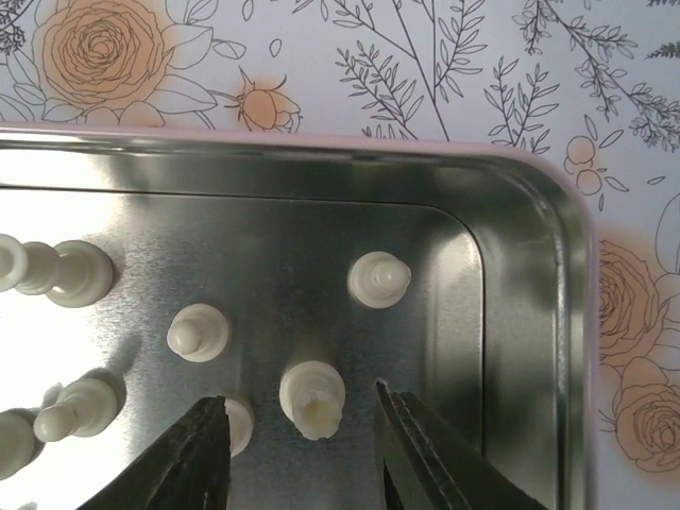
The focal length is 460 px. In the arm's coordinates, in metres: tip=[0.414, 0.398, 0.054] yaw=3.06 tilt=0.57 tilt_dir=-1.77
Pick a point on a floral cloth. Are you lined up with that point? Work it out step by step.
Floral cloth: pixel (599, 84)
Spot straight below the gripper: (308, 407)
Error right in the picture ≈ 0.096 m
Error up in the picture ≈ 0.095 m
Picture right, in the arm's axes = (cos(yaw), sin(yaw)) = (cos(3.06), sin(3.06)) = (-0.997, 0.082)
Picture up, in the arm's axes = (-sin(yaw), cos(yaw)) = (-0.082, -0.997)
Move = error right · picture right + error up · picture up = 0.096 · (-0.997, 0.082) + 0.095 · (-0.082, -0.997) = (-0.104, -0.087) m
New position = tip + move = (0.414, 0.398) + (-0.104, -0.087) = (0.310, 0.311) m
Distance to move = √((-0.104)² + (-0.087)²) = 0.136 m
Lined up (within 0.02 m)? 0.136 ≥ 0.02, so no
